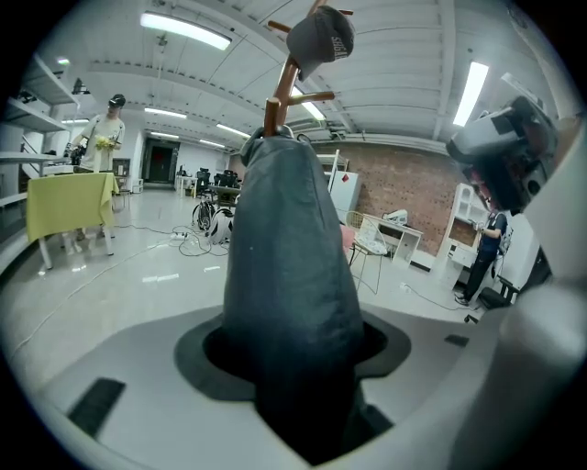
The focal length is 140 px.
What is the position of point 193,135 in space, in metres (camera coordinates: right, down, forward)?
(-3.830, -3.896, 3.955)

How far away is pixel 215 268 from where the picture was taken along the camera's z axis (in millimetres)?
1114

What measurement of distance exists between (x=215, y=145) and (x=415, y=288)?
24.283 ft

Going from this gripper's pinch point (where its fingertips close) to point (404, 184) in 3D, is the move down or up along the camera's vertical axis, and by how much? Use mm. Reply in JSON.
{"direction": "up", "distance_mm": 1173}

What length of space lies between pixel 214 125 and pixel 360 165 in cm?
470.6

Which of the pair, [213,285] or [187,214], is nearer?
[213,285]

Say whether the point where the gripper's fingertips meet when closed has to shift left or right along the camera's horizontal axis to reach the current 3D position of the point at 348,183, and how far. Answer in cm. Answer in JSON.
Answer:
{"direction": "right", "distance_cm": 111.1}

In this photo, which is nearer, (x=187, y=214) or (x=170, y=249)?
(x=170, y=249)

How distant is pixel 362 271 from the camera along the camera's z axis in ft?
5.488

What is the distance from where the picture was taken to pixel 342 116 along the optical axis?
2247mm

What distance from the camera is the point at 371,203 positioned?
9.515 ft

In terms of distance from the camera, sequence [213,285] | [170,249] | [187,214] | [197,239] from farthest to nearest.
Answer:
[187,214]
[197,239]
[170,249]
[213,285]

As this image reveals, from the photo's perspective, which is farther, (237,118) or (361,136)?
(237,118)

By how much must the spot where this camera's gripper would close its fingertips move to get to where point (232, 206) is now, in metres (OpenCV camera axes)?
(-1.184, -0.635, 2.415)

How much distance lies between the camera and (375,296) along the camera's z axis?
1175mm

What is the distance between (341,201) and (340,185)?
0.331m

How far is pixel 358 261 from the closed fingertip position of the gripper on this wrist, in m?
2.085

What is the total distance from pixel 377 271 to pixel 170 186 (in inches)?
280.73

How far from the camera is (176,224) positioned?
68.31 inches

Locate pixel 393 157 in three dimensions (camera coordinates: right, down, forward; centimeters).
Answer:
(224.7, -175.7, 243.9)

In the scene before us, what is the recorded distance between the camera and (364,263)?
1923 mm

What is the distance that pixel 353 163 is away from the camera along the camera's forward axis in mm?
3031

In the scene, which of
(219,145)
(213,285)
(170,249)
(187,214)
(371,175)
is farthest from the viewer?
(219,145)

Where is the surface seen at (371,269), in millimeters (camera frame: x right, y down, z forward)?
(1100, 473, 1779)

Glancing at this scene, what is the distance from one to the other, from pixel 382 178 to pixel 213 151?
245.85 inches

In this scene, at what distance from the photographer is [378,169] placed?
270.0 cm

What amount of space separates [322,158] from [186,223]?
316.5 cm
